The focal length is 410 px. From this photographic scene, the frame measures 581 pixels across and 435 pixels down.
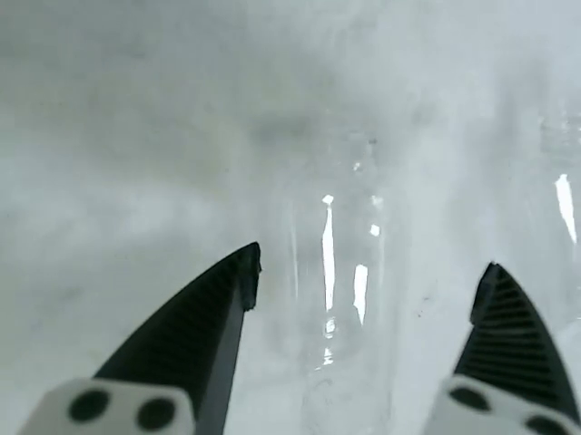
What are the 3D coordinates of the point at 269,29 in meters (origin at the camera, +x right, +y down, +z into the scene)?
(-0.009, -0.059, 0.129)

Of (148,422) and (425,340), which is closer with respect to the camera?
(148,422)

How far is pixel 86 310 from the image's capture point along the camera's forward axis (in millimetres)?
151

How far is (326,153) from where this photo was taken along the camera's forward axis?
144 mm

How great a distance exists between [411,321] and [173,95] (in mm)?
127

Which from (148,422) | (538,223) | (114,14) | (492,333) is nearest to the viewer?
(148,422)

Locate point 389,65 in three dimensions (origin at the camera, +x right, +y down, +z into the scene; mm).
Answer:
(30, -51, 138)

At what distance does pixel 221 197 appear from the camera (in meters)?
0.144

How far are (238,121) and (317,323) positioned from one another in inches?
3.36

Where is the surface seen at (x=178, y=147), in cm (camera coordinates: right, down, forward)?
(-4.0, -2.4, 13.7)

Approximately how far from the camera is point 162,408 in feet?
0.236

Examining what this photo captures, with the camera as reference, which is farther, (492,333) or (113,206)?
(113,206)

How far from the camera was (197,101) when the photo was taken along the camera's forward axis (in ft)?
0.436

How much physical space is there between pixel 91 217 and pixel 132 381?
0.258 feet

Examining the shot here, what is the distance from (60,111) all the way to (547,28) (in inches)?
6.47

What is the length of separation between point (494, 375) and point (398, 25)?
0.108 meters

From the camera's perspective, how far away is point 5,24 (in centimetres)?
11.9

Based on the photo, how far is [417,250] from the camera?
161 millimetres

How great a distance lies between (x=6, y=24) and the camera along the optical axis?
0.119 meters

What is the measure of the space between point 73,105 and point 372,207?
106 millimetres

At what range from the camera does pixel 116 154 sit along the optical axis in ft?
0.443

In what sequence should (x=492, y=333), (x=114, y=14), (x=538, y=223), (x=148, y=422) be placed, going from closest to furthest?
(x=148, y=422) → (x=492, y=333) → (x=114, y=14) → (x=538, y=223)

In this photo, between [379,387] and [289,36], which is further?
[379,387]
